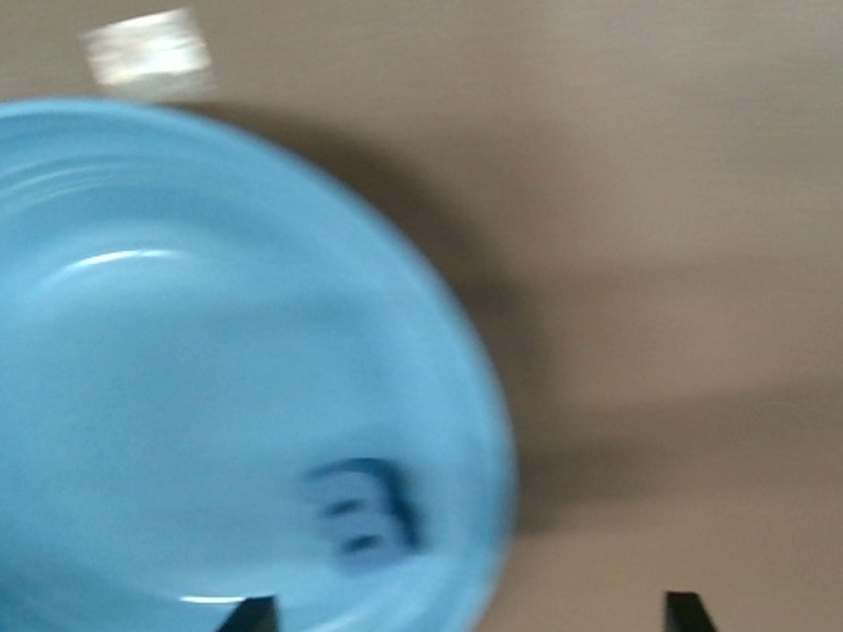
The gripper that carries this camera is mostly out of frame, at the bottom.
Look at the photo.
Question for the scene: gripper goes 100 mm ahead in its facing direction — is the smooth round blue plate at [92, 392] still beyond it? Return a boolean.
False
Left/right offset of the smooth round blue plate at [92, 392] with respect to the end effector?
Left 114 mm
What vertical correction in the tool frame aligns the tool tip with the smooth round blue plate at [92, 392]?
Up 44 mm
